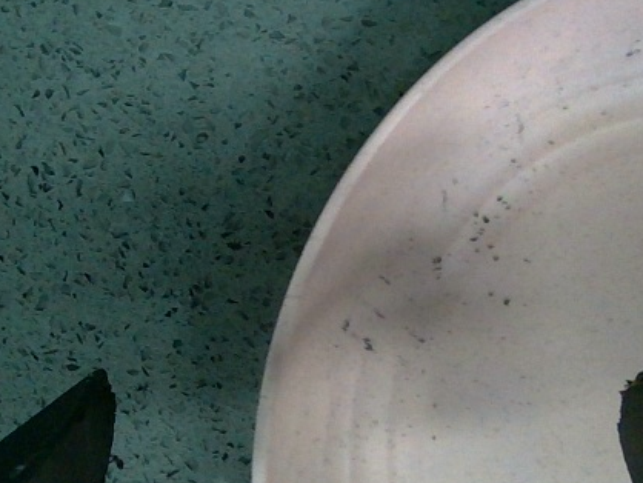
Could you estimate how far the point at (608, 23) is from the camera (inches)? 5.4 in
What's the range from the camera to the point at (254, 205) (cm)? 14.4 cm
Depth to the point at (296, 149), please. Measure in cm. 14.6 cm
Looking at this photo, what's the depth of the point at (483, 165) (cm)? 14.5 cm
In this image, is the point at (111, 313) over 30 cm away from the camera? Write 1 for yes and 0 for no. 0
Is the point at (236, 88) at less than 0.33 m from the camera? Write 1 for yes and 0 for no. 1
